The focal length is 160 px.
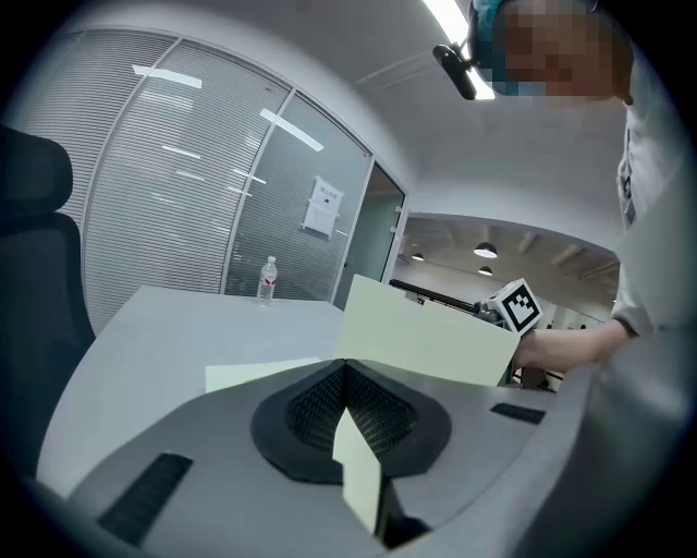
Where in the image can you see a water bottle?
(267,277)

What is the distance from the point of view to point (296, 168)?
1.149m

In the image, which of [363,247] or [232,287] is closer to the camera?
[232,287]

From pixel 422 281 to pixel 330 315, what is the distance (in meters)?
4.907

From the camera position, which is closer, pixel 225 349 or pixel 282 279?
pixel 225 349

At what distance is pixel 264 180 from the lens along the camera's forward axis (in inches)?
40.07

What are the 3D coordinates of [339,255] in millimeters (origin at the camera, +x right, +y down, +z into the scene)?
(-80, -263, 1700)

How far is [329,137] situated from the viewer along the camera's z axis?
1233 mm

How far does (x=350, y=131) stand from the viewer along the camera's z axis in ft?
4.315

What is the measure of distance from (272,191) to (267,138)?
0.406 metres

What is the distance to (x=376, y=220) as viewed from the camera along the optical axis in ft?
7.084

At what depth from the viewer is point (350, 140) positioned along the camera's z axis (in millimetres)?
1377

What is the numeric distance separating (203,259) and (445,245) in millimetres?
4982

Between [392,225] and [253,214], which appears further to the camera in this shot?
[392,225]

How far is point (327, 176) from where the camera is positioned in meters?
1.343

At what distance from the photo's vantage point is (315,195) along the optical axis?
1329 mm

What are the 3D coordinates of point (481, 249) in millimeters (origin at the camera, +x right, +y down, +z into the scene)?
(2779, -653, 2800)

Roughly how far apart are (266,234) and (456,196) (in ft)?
8.215
